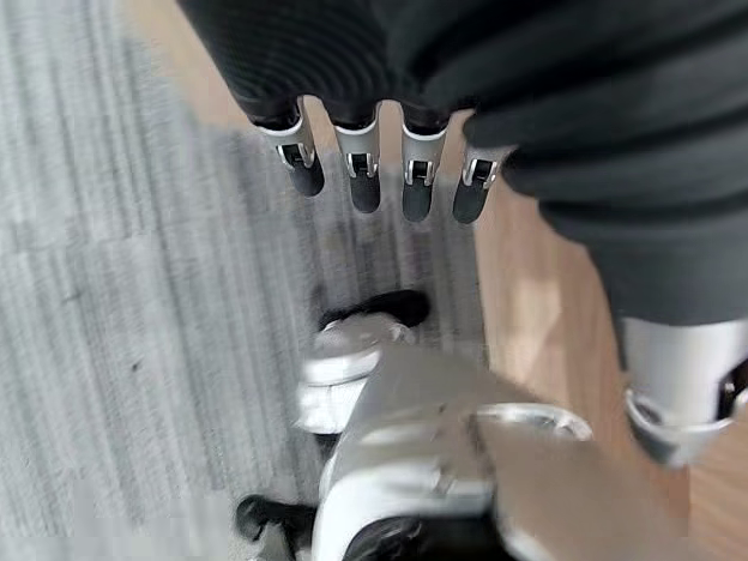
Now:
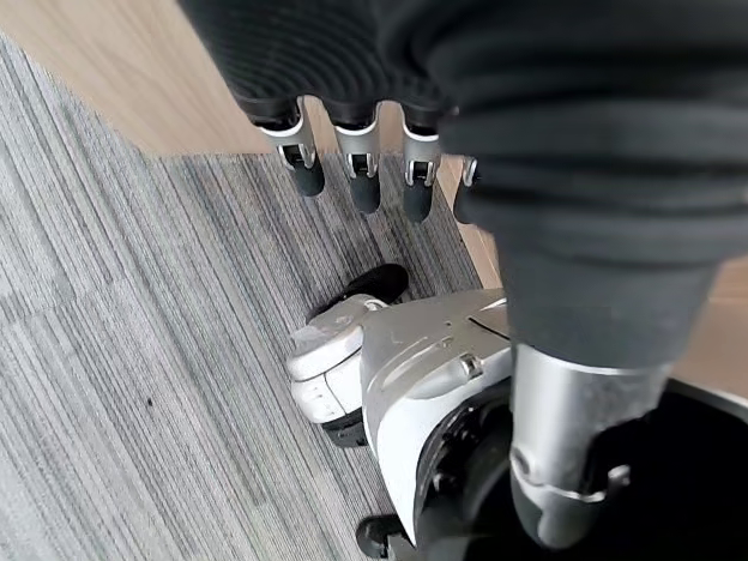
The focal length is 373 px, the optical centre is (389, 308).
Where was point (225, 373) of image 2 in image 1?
[217, 356]
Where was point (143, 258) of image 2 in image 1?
[165, 220]
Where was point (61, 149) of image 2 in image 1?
[113, 85]
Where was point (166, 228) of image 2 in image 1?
[196, 196]
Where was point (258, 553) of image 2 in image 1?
[204, 539]
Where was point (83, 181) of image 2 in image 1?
[126, 126]
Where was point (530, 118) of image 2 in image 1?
on the gripper
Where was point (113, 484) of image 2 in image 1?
[78, 437]
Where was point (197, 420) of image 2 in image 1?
[178, 395]
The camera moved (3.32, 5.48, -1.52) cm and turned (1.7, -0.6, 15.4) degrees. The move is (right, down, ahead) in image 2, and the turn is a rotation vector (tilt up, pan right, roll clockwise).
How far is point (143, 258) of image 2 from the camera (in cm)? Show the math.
Match in image 1: (165, 220)
Lens distortion: small
With the camera's turn undone = (165, 220) rotated by (-1.7, 0.6, -15.4) degrees = (157, 293)
Shift in y = 293 - 258 = 35 px
Pixels from centre = 293 - 308 = -15 px
Depth = (focal length * move down - pixels from centre * move ahead) / shift = (373 * 5.48 - (-15) * (-1.52)) / 35 = (2044.04 - 22.8) / 35 = 2021.24 / 35 = 57.7 cm
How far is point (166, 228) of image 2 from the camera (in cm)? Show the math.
Match in image 1: (196, 196)
Lens distortion: small
With the camera's turn undone = (196, 196) rotated by (-1.7, 0.6, -15.4) degrees = (181, 262)
Shift in y = 262 - 228 = 34 px
Pixels from centre = 262 - 308 = -46 px
Depth = (focal length * move down - pixels from centre * move ahead) / shift = (373 * 5.48 - (-46) * (-1.52)) / 34 = (2044.04 - 69.92) / 34 = 1974.12 / 34 = 58.1 cm
